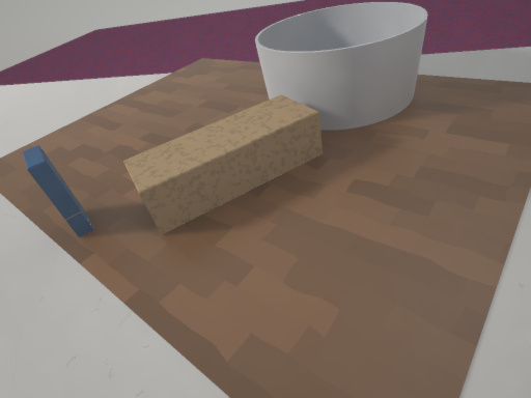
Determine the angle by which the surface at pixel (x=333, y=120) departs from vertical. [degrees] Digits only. 4
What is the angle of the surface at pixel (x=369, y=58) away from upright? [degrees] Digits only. 3
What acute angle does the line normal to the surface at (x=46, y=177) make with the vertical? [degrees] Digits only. 90
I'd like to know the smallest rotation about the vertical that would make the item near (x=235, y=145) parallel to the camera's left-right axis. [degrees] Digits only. 31
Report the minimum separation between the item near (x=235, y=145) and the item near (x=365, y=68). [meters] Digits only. 0.011
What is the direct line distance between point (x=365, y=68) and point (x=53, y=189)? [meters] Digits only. 0.242
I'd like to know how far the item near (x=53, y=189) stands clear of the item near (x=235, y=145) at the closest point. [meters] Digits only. 0.041
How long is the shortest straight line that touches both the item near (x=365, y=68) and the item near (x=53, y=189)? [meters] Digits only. 0.189
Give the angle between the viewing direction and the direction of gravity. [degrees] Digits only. 51
